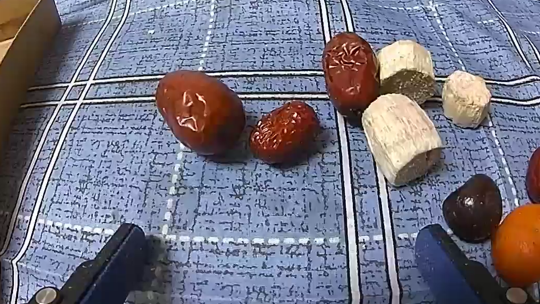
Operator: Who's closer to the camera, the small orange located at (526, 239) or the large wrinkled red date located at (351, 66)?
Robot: the small orange
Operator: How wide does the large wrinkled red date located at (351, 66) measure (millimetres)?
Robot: 24 millimetres
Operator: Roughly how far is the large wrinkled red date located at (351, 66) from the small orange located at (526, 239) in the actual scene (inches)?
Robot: 4.1 inches
